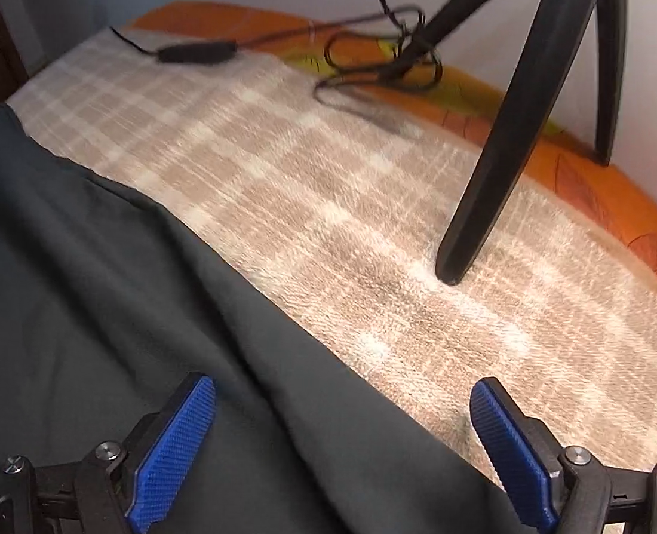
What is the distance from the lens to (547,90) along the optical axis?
0.086 meters

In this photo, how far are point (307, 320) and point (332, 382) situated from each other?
0.98 inches

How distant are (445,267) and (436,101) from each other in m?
0.114

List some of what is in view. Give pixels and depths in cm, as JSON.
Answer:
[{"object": "black tripod", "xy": [534, 101], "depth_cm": 9.0}, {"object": "pants", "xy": [68, 280], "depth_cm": 13.0}]

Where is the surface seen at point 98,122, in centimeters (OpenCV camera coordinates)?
(-14.7, -9.2, 18.6)

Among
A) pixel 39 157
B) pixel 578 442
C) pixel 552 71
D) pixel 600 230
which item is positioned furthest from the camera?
pixel 39 157

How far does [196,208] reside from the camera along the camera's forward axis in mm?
151

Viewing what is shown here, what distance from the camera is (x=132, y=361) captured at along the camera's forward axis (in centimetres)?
11.9

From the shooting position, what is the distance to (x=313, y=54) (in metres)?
0.210

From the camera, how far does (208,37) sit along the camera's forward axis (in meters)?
0.238

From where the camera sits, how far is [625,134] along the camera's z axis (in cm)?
15.4

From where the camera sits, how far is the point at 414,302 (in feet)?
0.431

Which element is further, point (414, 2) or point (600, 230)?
point (414, 2)

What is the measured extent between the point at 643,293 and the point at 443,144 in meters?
0.132

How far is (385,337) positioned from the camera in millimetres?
125

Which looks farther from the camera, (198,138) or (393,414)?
(198,138)

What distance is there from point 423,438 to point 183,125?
18.6 cm

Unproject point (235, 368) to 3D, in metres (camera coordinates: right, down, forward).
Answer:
(-0.032, 0.035, 0.120)
